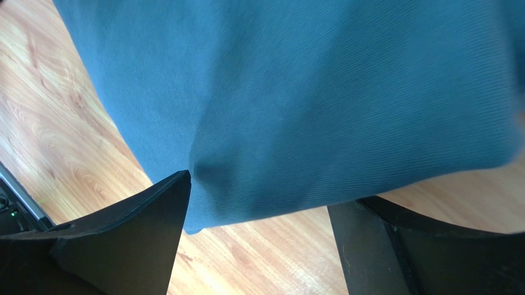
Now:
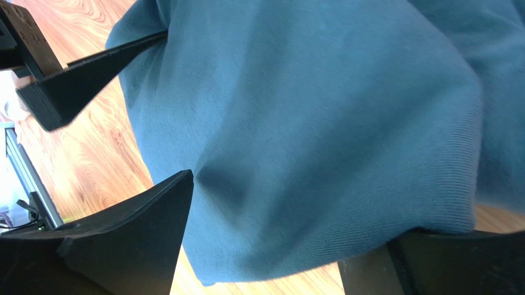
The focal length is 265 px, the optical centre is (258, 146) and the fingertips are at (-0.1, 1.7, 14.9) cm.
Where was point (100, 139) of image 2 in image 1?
[59, 107]
